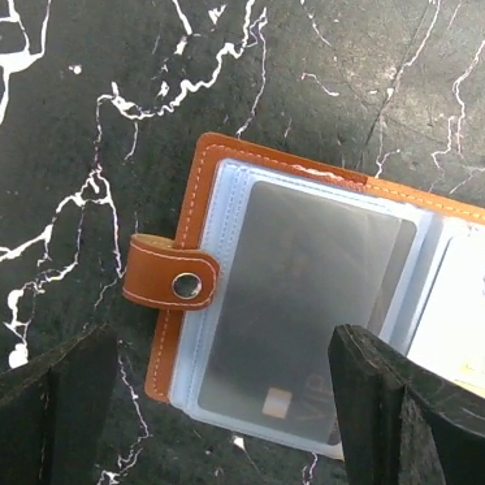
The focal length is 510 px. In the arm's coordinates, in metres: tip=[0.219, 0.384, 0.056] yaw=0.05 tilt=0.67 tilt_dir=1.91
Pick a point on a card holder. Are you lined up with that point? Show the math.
Card holder: at (291, 246)
Going straight down, the gripper lands at: (241, 307)
Offset right in the picture: about 0.016 m
Offset up in the picture: about 0.022 m
Picture right, in the arm's axes = (cos(yaw), sin(yaw)) = (cos(0.05), sin(0.05)) = (0.999, 0.050)
Picture up, in the arm's axes = (-sin(yaw), cos(yaw)) = (-0.050, 0.999)
Move = offset right * picture right + offset up * picture up = 0.016 * (0.999, 0.050) + 0.022 * (-0.050, 0.999) = (0.015, 0.023) m
Target = tip + move = (0.219, 0.384) + (0.015, 0.023) = (0.234, 0.407) m
Distance to move = sqrt(0.015^2 + 0.023^2) = 0.027 m
Lined up (within 0.02 m)? 0.027 >= 0.02, so no
